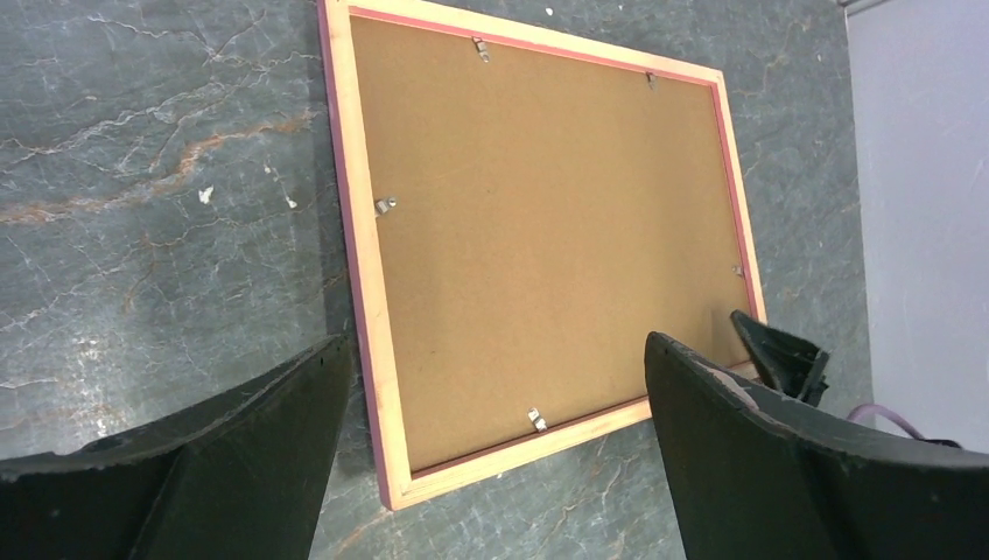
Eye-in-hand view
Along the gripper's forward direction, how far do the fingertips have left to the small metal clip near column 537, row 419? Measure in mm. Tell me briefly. Roughly 82 mm ahead of the tips.
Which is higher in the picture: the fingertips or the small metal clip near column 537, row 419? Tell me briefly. The fingertips are higher in the picture.
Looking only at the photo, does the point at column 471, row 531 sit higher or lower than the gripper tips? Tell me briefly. In the photo, the point at column 471, row 531 appears lower than the gripper tips.
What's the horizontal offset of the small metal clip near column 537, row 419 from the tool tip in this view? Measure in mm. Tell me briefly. Close to 29 mm to the right.
